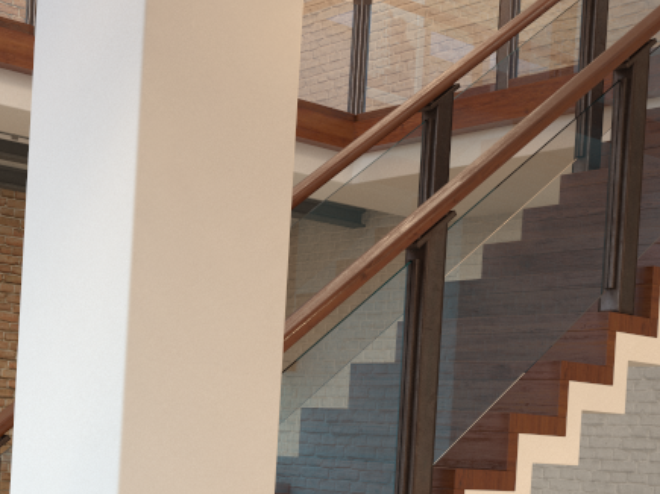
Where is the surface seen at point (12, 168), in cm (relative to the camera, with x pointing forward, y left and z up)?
(951, 227, 57)

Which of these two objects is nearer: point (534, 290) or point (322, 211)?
point (534, 290)

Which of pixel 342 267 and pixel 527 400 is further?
pixel 342 267

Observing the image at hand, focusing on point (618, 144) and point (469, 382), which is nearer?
point (469, 382)

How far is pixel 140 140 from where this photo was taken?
284 centimetres

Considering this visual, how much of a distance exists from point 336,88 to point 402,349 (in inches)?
190

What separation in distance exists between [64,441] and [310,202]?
7.47 meters

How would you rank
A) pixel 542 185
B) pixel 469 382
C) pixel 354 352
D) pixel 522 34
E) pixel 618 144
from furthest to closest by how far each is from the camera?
1. pixel 522 34
2. pixel 618 144
3. pixel 542 185
4. pixel 469 382
5. pixel 354 352

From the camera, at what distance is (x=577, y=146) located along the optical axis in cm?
474

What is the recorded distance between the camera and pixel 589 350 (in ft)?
15.7

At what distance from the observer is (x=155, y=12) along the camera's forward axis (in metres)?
2.89

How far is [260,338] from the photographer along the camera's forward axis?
303 centimetres

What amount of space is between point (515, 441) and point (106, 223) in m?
1.96

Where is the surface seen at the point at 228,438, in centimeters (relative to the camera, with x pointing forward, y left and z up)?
(294, 23, -43)

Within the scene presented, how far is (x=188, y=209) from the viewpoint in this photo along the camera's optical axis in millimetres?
2913

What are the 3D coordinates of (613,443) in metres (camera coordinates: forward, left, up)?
(8.73, -1.83, -1.28)

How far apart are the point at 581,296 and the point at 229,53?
6.88ft

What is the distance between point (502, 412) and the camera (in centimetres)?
436

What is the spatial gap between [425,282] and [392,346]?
8.8 inches

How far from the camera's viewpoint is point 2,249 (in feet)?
33.5

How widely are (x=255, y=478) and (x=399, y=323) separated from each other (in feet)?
3.90

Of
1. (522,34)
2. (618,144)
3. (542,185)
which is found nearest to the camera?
(542,185)

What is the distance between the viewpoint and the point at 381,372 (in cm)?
401
